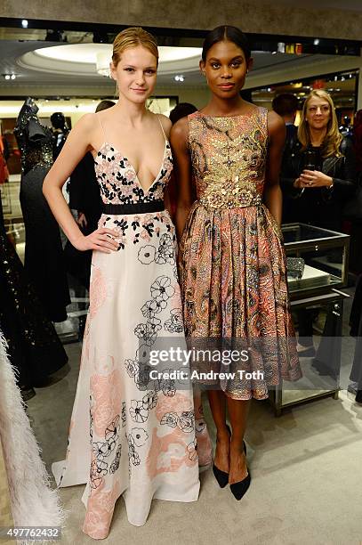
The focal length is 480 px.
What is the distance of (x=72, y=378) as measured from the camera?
286 cm

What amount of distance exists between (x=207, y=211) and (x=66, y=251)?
164cm

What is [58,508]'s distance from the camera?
1.80m

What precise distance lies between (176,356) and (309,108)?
1.62m

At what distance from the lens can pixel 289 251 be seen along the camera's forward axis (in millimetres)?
2236

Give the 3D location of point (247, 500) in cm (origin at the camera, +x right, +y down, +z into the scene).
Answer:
(26, 89, 188)

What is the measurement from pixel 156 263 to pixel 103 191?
0.30 metres

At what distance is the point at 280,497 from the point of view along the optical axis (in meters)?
1.90

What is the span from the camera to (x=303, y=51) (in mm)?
3693

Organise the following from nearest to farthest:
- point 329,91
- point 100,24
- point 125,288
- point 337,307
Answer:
1. point 125,288
2. point 337,307
3. point 100,24
4. point 329,91

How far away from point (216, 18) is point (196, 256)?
2296 millimetres

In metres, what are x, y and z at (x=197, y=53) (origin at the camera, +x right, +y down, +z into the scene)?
(0.10, -1.43, 3.15)

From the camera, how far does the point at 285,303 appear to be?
1.76 metres

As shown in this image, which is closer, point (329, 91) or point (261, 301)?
point (261, 301)

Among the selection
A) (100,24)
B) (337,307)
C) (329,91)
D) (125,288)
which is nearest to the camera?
(125,288)

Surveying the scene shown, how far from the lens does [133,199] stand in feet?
5.19

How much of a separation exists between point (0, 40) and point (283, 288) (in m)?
2.18

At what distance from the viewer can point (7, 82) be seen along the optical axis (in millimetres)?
2791

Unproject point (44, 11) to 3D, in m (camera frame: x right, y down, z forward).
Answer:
(-0.79, -1.51, 2.77)

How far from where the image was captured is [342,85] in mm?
4148

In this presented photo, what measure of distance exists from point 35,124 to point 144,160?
1.42 metres

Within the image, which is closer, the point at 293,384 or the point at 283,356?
the point at 283,356

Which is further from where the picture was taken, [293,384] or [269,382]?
[293,384]
